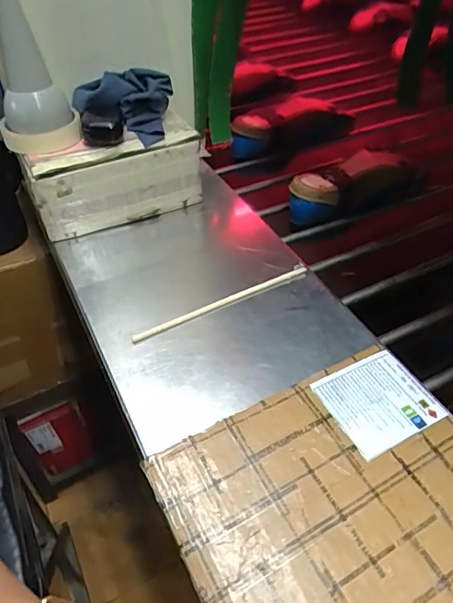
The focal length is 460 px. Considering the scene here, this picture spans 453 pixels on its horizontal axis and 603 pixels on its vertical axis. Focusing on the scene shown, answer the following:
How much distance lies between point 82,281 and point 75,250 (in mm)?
49

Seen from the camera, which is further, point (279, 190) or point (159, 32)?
point (159, 32)

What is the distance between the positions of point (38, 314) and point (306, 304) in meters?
0.434

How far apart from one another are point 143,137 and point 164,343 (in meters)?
0.248

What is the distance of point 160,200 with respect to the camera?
0.559 m

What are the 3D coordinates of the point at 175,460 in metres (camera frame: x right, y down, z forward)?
(-0.038, 0.119, 0.347)

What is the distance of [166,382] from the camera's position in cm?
40.1

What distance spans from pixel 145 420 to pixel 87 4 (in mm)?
551

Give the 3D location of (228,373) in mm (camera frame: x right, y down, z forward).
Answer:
(2, 63, 405)

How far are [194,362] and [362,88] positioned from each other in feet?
2.967

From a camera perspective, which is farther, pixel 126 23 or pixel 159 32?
pixel 159 32

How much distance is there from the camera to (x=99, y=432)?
1043 millimetres

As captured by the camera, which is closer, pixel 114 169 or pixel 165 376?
pixel 165 376

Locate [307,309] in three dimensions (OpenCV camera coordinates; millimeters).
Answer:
(81, 8, 463)

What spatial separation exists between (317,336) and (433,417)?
0.120 meters

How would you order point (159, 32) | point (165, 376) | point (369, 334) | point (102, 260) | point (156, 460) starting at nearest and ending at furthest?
point (156, 460), point (165, 376), point (369, 334), point (102, 260), point (159, 32)

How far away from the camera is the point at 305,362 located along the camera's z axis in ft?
1.366

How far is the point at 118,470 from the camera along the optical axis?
1.134 metres

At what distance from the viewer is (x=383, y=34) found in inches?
48.00

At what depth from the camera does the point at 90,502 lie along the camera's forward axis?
1.117m

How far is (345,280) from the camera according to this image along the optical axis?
752 millimetres

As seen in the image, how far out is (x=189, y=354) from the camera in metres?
0.420

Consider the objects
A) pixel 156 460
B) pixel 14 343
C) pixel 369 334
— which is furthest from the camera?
pixel 14 343
